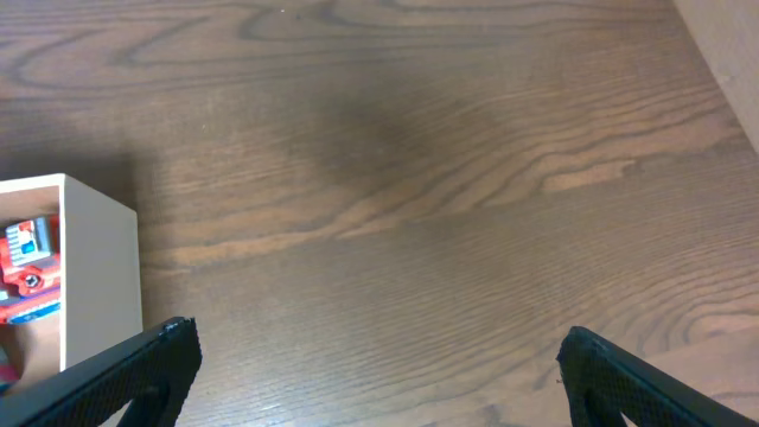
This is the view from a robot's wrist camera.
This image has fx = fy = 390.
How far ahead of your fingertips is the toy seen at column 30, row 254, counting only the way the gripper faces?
16 cm
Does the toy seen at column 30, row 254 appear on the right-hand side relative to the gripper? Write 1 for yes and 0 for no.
0
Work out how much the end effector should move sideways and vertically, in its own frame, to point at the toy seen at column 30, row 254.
25 cm left, then 7 cm down
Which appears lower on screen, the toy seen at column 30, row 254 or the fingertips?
the fingertips
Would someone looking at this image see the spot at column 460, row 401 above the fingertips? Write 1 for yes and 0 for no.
0
